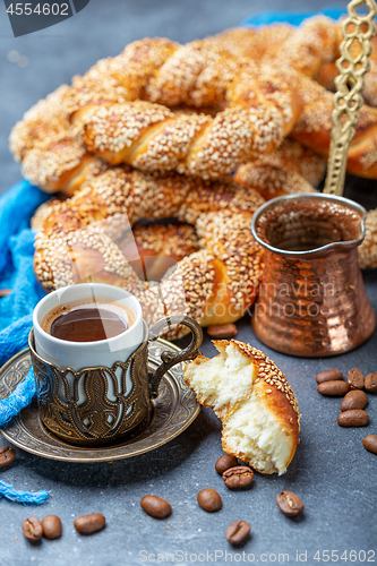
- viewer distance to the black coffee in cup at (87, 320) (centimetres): 39
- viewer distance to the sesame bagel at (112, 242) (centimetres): 50
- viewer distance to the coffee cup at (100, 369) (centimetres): 38
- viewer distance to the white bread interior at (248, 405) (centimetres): 40
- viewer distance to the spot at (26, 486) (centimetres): 40
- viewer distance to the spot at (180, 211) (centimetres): 54
